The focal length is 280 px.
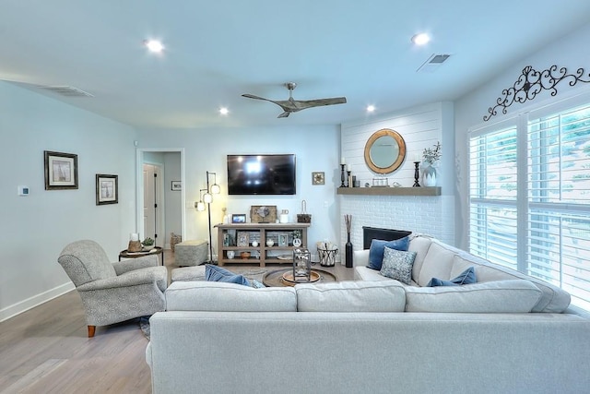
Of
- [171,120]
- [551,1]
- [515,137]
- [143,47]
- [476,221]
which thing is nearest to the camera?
[551,1]

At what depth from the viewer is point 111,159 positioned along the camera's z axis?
489 centimetres

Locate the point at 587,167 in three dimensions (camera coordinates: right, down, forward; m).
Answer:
(2.23, -0.23, 2.16)

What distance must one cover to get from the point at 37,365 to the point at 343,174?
465 centimetres

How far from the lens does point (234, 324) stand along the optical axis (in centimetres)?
149

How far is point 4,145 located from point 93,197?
143 centimetres

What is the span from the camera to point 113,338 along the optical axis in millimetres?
2717

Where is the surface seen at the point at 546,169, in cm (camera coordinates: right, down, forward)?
(228, -25, 256)

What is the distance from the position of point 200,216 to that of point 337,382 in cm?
475

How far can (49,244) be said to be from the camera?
12.2ft

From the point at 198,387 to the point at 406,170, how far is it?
13.5ft

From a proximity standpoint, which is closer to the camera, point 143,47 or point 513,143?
point 143,47

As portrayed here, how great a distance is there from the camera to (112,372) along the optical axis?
220cm

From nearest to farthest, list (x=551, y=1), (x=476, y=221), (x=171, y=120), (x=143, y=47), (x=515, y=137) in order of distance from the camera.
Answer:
1. (x=551, y=1)
2. (x=143, y=47)
3. (x=515, y=137)
4. (x=476, y=221)
5. (x=171, y=120)

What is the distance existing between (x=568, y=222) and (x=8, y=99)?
5.75 meters

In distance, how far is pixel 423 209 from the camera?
4336mm

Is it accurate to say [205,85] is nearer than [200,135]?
Yes

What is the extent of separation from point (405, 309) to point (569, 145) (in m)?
2.06

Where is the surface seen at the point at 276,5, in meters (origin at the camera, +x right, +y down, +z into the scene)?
(-0.13, -1.29, 1.91)

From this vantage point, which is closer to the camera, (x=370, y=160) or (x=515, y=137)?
(x=515, y=137)

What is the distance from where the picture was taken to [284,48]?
247cm

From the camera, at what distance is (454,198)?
4.12 meters

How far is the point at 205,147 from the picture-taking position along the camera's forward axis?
5.59 meters
